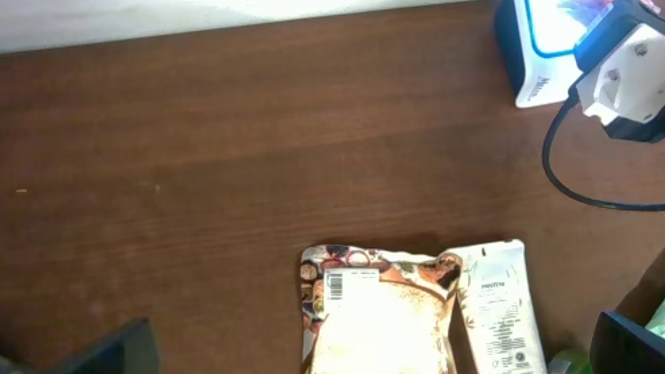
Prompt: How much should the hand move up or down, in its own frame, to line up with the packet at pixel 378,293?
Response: Down 188 mm

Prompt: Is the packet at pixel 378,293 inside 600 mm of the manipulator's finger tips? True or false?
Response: True

